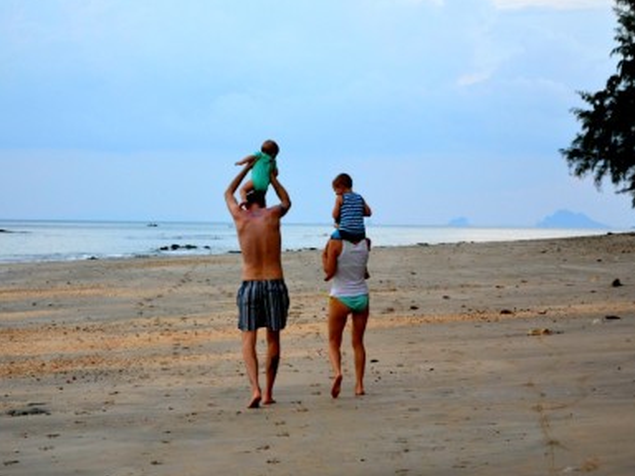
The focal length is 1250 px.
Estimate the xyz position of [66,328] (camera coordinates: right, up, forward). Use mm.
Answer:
(-4117, -1483, 20385)

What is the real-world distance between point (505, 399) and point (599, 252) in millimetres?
22082

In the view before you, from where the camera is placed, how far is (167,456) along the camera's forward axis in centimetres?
853

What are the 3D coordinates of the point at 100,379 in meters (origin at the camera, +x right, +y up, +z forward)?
(-2.36, -1.54, 13.49)

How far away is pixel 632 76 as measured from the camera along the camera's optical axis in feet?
149

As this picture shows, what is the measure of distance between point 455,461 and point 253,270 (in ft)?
12.9

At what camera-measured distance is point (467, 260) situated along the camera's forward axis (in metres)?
31.8

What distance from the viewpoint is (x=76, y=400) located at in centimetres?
1181

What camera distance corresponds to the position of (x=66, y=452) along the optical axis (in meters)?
8.80

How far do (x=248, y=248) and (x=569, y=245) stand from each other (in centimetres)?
2621

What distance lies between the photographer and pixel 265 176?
11.3 metres

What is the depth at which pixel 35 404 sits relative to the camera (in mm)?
11735

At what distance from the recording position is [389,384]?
1212 centimetres

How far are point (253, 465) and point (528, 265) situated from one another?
2111 centimetres

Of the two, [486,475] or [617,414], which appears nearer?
[486,475]

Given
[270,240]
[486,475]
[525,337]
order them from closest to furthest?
[486,475] → [270,240] → [525,337]

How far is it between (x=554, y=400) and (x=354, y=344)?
7.18 ft

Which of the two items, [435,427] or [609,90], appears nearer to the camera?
[435,427]

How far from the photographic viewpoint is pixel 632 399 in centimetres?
1009

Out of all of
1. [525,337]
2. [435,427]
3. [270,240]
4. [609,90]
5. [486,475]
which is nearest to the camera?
[486,475]

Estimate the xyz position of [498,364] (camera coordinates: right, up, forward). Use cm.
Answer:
(187, -131, 1306)

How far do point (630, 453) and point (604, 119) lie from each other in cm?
3961

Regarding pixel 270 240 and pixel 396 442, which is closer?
pixel 396 442
